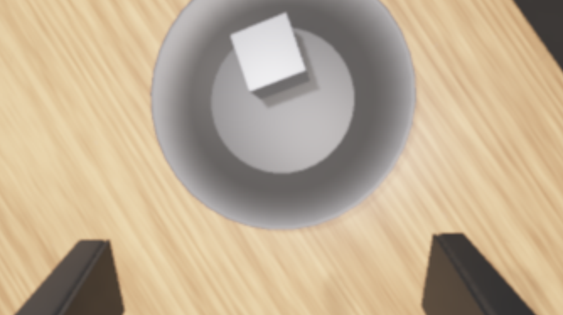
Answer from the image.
What is the up/down distance the TCP must travel in the tool frame to align with the cube?
Answer:
Up by 1.4 cm
How big is the gap between the gripper tips and the spot at pixel (206, 282)?
(A) 50.7 cm
(B) 13.8 cm
(C) 97.3 cm
(D) 26.4 cm
Answer:
(D) 26.4 cm
What's the forward offset of the spot at pixel (366, 122) from the fingertips along the tool axis?
(A) 22.4 cm
(B) 10.9 cm
Answer:
(A) 22.4 cm
what's the side-to-side gap from the fingers to the cube
Answer:
Left by 0.1 cm
distance camera the cube
(A) 13.9 cm
(B) 29.0 cm
Answer:
(B) 29.0 cm
From the tips of the fingers, how far forward along the approach axis is the plate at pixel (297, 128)?
(A) 49.3 cm
(B) 11.2 cm
(C) 23.5 cm
(D) 103.5 cm
Answer:
(C) 23.5 cm
Please say if the plate is on the left or right of the tool.
(A) right
(B) left
Answer:
(A) right
